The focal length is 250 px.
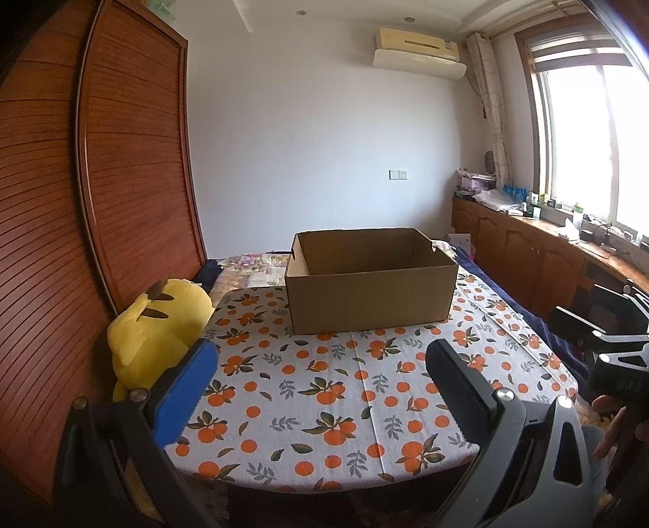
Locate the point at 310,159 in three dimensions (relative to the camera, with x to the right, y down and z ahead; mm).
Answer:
(-103, -941, 1986)

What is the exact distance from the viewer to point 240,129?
1.834 m

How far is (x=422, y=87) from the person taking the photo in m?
1.710

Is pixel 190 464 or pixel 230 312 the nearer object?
pixel 190 464

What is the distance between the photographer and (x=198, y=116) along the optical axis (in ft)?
5.696

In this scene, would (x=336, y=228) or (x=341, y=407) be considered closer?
(x=341, y=407)

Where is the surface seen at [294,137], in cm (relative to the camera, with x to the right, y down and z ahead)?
(-23.6, -112.0, 189.8)

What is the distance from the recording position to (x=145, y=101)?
631mm

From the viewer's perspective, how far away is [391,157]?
6.568 ft

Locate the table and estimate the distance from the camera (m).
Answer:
[325, 406], 0.303 m

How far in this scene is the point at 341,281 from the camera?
1.300 ft

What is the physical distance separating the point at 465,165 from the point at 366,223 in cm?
119.5

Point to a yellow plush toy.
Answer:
(156, 329)

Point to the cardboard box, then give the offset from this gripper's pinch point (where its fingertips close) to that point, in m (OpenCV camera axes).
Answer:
[371,301], offset (0.085, 0.019, 0.286)

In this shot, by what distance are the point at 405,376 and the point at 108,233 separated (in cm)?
85.5

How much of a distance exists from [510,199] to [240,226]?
7.773ft

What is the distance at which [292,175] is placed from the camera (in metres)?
2.041

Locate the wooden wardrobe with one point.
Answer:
[102,203]

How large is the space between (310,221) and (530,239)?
180.4cm

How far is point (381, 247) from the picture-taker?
0.617 meters

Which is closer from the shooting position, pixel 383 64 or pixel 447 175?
pixel 383 64
